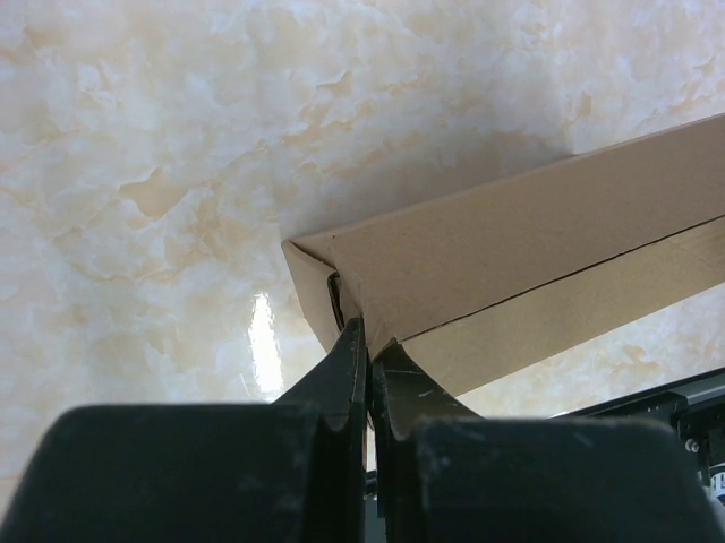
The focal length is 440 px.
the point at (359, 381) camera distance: 9 centimetres
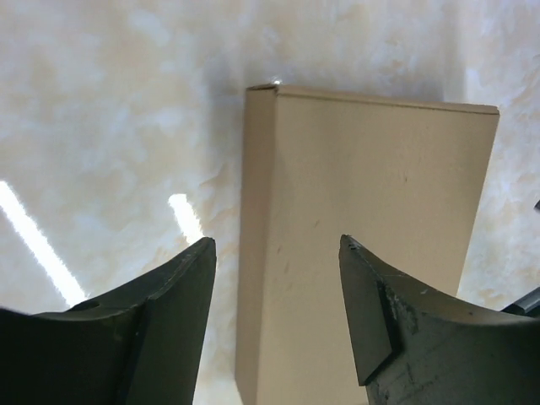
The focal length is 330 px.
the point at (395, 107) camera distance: 21 centimetres
